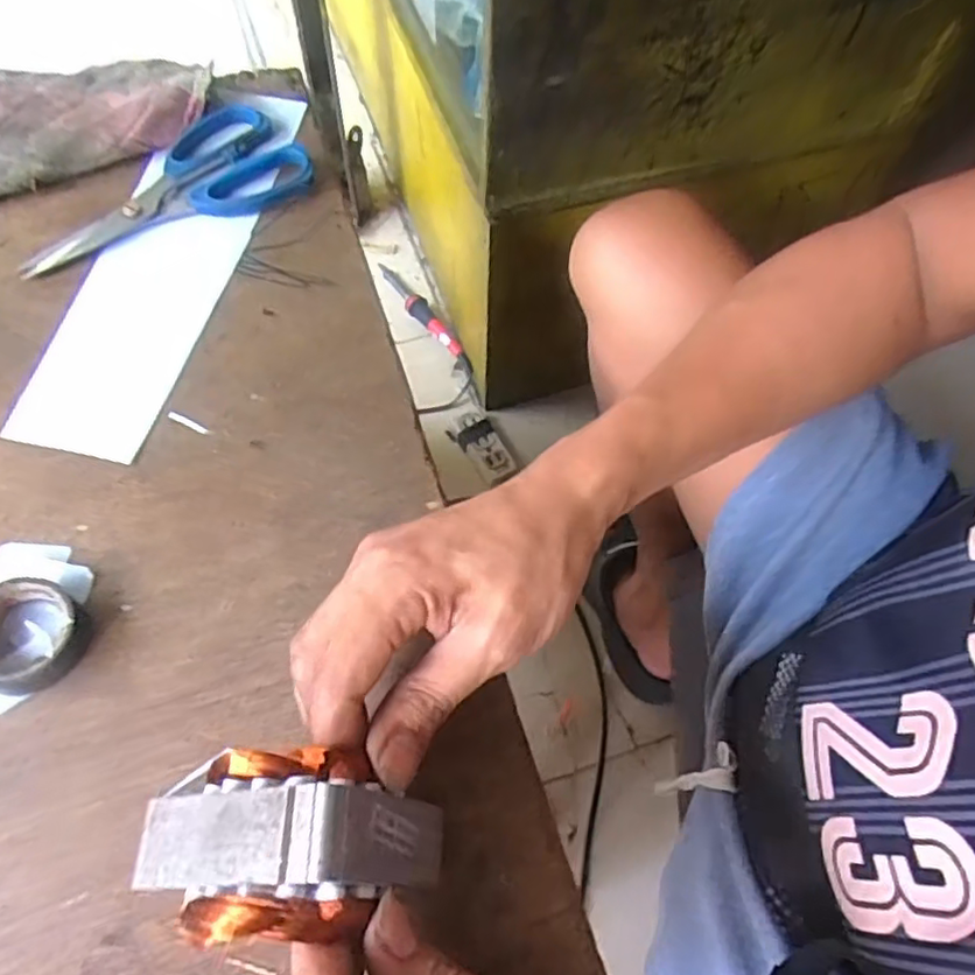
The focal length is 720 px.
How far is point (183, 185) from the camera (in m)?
0.428
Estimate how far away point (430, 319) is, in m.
1.000
